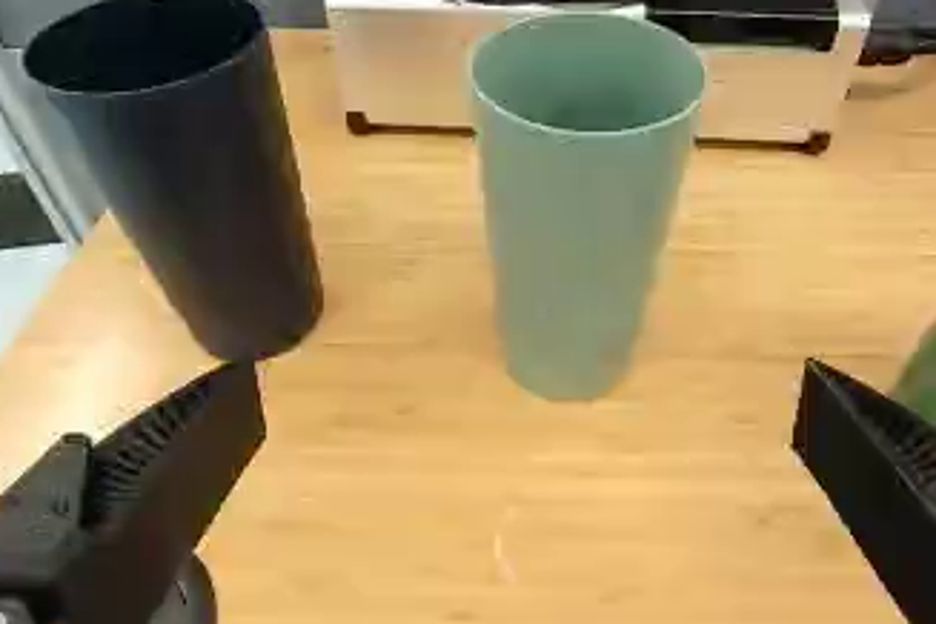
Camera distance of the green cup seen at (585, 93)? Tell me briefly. It's about 0.308 meters away.
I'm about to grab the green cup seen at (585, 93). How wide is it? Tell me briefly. 0.071 meters wide.
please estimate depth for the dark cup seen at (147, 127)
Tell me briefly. I'd say 0.245 meters.
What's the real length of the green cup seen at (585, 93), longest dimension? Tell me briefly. Roughly 0.171 meters at its longest.
